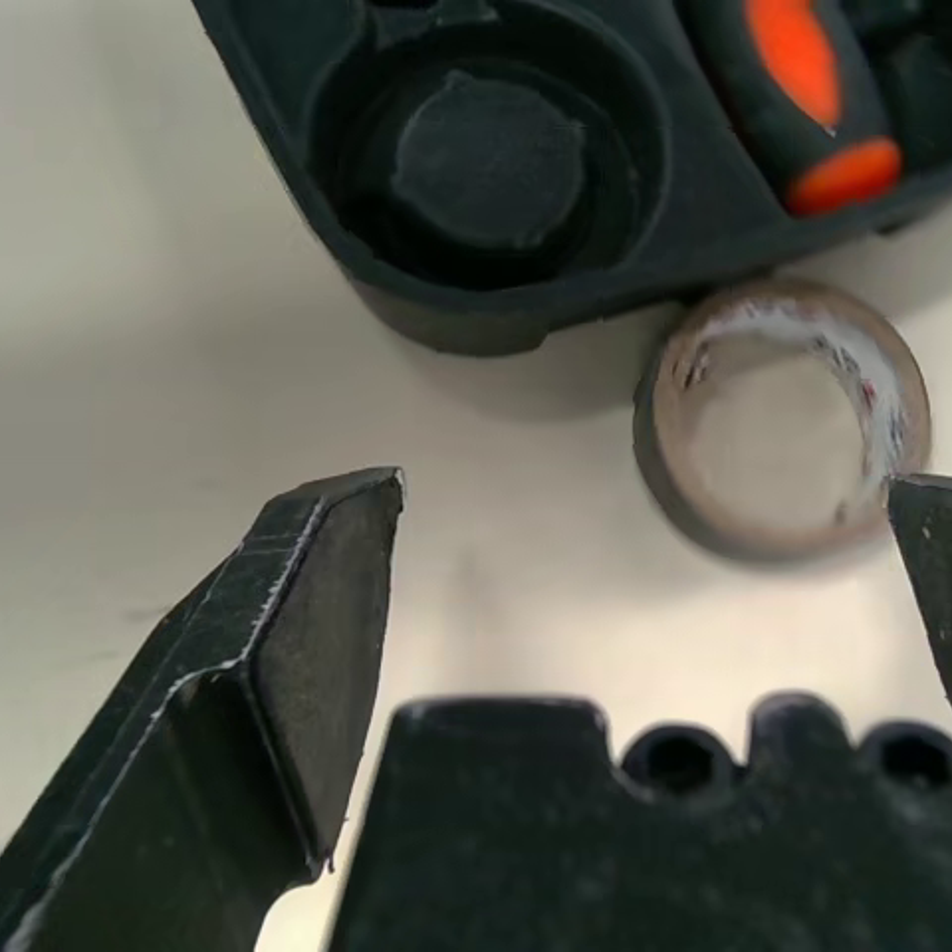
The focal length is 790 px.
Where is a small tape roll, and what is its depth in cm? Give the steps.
Pixel: (754, 326)
Opposite edges: (696, 540), (865, 305)
Size in the image = √((865 − 696)² + (540 − 305)²) = 289 px
Real size ≈ 5.1 cm
Depth = focal length × real size ÷ size in the image = 790 × 5.1 ÷ 289 = 13.9 cm
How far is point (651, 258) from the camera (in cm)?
12.3
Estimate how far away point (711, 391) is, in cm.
13.9
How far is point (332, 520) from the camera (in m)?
0.077
